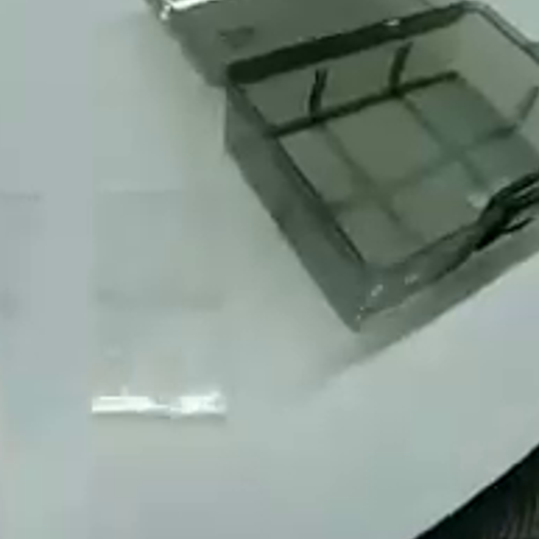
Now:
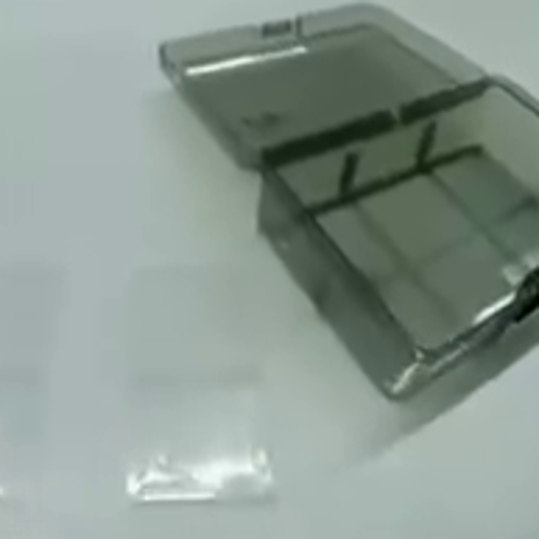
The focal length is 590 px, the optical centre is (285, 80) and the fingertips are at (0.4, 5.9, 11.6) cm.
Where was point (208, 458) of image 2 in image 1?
[170, 383]
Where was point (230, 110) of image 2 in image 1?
[202, 26]
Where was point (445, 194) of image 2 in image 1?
[416, 118]
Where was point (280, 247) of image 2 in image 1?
[245, 166]
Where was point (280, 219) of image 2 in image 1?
[245, 137]
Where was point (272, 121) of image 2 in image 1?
[242, 35]
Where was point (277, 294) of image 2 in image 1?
[241, 215]
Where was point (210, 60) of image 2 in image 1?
out of view
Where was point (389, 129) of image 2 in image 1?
[361, 49]
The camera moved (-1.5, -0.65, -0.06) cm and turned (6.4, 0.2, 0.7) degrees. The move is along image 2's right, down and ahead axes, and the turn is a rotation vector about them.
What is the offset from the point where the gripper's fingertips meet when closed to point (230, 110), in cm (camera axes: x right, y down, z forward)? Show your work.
Match in image 1: (202, 26)
Lens distortion: small
Without the rotation = (202, 26) rotated by (-6.4, -0.2, -0.7) degrees = (200, 93)
Disparity in x = 200 − 230 = -30 px
Pixels from centre = 200 − 285 = -85 px
Depth = (focal length × move right − pixels from centre × move ahead) / disparity = (590 × (-1.5) − (-85) × (-0.06)) / (-30) = (-885 − 5.1) / (-30) = -890.1 / (-30) = 29.7 cm
Right of the camera = (x − centre x) × depth / focal length = (230 − 285) × 29.7 / 590 = -2.8 cm
Down from the camera = (y − centre y) × depth / focal length = (110 − 80) × 29.7 / 590 = 1.5 cm
Offset = (right, down, depth) − fingertips = (-2.8, 1.5, 29.7) − (0.4, 5.9, 11.6) = (-3.2, -4.4, 18.1) cm
If I closed now, would that point be between the fingertips? no
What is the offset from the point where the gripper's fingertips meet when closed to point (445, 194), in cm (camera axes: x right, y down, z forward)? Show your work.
Match in image 1: (416, 118)
Lens distortion: too large to triangulate
Depth ≈ 30.3 cm
Right of the camera ≈ 8.6 cm
Down from the camera ≈ 6.1 cm
Offset = (right, down, depth) − fingertips = (8.6, 6.1, 30.3) − (0.4, 5.9, 11.6) = (8.2, 0.2, 18.7) cm
If I closed now, would that point be between the fingertips? no
